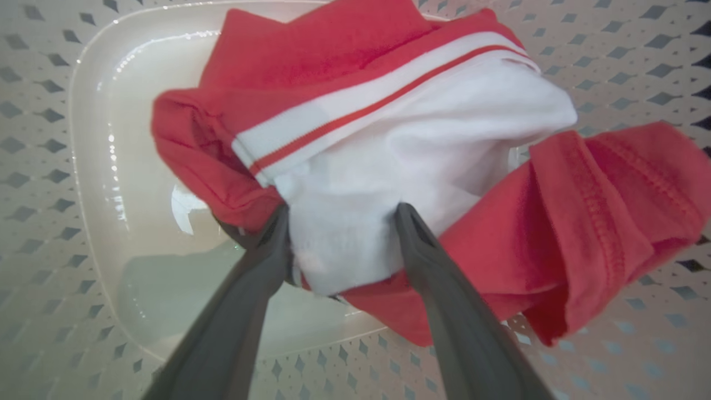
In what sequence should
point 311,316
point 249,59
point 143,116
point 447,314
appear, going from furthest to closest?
point 311,316
point 143,116
point 249,59
point 447,314

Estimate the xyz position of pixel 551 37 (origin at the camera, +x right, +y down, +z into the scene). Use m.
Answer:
(0.102, -0.081, 0.138)

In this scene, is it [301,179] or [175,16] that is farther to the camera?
[175,16]

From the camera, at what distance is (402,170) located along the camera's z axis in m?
0.111

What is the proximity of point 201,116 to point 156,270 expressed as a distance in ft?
0.310

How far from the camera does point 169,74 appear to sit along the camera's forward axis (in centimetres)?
13.8

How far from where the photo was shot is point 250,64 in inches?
4.53

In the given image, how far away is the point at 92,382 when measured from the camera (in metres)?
0.107

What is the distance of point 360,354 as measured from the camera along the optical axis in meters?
0.154

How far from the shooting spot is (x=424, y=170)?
0.381 ft

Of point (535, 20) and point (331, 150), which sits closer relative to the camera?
point (331, 150)

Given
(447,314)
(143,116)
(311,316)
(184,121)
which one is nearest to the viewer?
(447,314)

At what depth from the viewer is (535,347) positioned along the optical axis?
0.140 m

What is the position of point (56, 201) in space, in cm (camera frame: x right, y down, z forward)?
(-12.7, 0.4, 10.8)

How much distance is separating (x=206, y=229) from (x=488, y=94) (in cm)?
16.0

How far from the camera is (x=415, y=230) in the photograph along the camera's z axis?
8.7cm

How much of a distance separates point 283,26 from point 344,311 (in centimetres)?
16.0

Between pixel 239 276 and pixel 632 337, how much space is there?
17.3cm

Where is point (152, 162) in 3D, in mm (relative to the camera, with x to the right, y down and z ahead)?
(-108, -15, 141)

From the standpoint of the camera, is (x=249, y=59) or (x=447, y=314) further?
(x=249, y=59)

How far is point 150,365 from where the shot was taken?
0.433 ft

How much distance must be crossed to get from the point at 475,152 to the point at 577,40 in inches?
3.14

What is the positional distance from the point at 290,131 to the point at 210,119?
2.8 cm
